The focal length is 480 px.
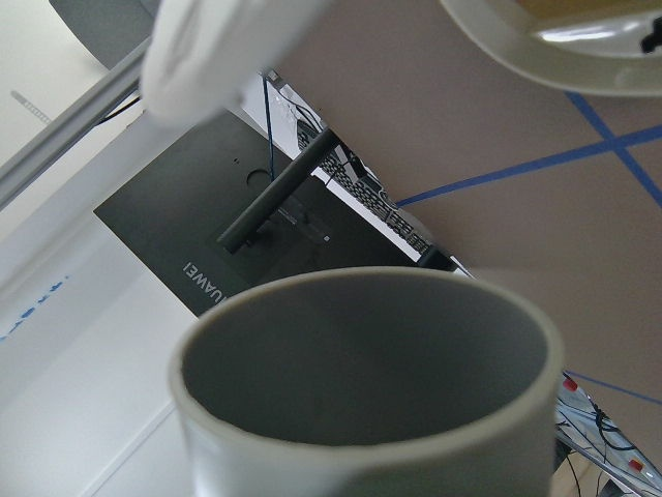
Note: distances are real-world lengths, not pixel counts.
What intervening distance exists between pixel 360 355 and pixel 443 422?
0.104 feet

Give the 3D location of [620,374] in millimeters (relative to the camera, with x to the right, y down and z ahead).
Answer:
(391, 173, 649)

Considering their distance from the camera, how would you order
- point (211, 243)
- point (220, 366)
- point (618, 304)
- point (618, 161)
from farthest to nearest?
point (211, 243), point (618, 304), point (618, 161), point (220, 366)

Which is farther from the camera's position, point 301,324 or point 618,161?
point 618,161

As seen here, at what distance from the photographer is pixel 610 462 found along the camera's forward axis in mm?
1307

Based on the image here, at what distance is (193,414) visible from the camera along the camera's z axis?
94 mm

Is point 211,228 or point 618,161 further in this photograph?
point 211,228

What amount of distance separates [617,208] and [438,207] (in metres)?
0.27

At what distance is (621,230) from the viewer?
415 mm

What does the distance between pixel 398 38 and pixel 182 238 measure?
540mm

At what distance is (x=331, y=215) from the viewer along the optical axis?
0.83m

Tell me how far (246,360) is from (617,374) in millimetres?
676

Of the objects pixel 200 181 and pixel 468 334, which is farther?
pixel 200 181

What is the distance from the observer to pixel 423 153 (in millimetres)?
566

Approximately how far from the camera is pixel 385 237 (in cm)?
82.1

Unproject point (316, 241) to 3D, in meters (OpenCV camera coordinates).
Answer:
(-0.028, -0.009, 0.820)

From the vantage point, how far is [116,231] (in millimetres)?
849

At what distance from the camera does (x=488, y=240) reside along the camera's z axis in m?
0.62

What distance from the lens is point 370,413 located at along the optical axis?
14.8 cm

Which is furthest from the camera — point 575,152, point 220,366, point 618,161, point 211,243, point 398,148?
point 211,243

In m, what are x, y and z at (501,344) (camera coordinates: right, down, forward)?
(0.049, 0.029, 0.140)

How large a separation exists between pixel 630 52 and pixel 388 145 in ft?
1.60

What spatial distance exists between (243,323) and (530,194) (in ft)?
1.33
